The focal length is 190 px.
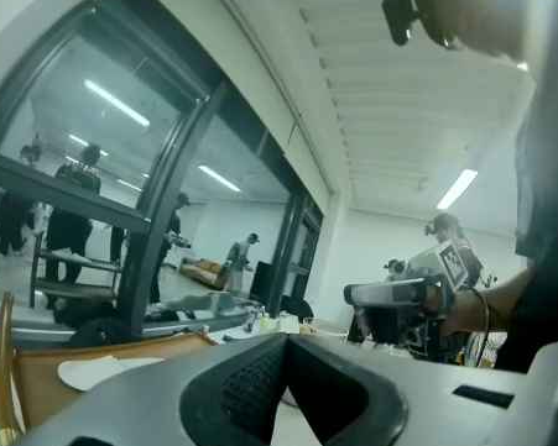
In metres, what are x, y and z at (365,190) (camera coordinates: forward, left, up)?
(3.593, -1.746, 0.679)

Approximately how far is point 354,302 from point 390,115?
8.042ft

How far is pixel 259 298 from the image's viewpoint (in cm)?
220.4

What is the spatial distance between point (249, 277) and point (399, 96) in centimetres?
260.8

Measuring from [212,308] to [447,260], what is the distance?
76.20 inches

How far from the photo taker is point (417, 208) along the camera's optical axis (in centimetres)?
339.3

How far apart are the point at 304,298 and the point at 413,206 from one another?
9.618ft

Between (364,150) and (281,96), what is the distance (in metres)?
1.543

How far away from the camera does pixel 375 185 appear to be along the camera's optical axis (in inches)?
129.55

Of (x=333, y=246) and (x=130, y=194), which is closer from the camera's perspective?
(x=130, y=194)

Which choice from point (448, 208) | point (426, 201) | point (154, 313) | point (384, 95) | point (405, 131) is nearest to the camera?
point (154, 313)

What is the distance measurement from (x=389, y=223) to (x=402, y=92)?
2.756 metres

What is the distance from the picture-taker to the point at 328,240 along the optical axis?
10.332ft

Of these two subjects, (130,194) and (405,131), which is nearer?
(130,194)

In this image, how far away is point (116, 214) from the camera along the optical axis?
0.688 m

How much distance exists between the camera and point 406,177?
273.1cm

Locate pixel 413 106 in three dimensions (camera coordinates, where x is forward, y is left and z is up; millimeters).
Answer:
(1613, -1430, 1296)

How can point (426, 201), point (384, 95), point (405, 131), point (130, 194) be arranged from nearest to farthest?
point (130, 194) < point (384, 95) < point (405, 131) < point (426, 201)

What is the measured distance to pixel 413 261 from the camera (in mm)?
252

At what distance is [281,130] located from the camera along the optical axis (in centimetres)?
169.2

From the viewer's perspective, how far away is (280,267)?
231.9 cm

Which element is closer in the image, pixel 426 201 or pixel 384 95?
pixel 384 95

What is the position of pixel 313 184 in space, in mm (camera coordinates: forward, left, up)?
(2616, -487, 549)
